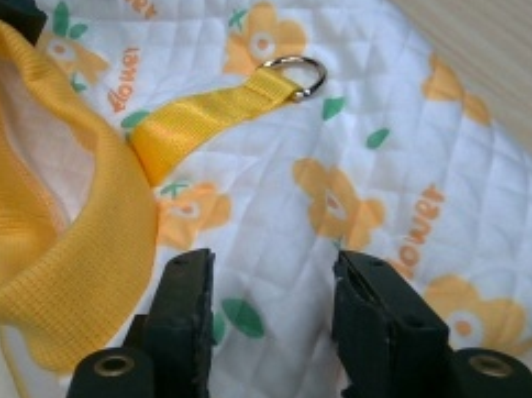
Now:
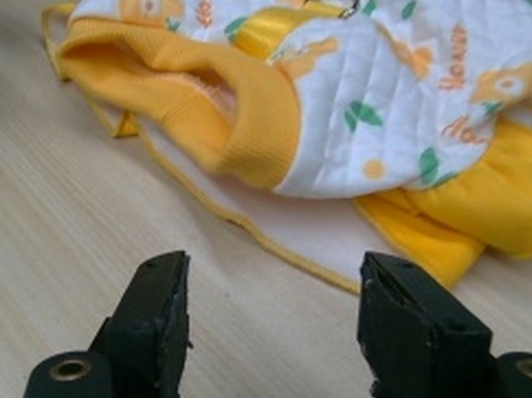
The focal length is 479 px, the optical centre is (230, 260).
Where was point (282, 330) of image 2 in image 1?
hidden
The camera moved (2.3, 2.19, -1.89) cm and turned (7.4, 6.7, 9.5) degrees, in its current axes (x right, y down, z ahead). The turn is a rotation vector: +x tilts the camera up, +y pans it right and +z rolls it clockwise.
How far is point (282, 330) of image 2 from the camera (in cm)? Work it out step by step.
Same point in image 1: hidden, so can't triangulate
Estimated depth ≈ 15.8 cm
